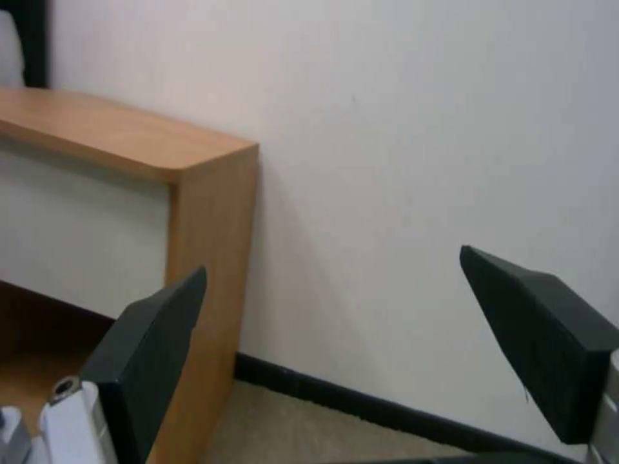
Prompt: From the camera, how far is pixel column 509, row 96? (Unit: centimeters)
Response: 60.1 centimeters

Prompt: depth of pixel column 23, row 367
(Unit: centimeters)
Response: 57.4 centimeters

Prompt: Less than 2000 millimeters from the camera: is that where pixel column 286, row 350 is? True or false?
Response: true

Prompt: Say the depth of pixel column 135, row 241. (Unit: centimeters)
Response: 37.0 centimeters

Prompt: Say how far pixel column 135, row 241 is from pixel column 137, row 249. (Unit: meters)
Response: 0.008 meters

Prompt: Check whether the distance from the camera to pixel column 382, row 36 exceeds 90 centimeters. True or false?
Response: false

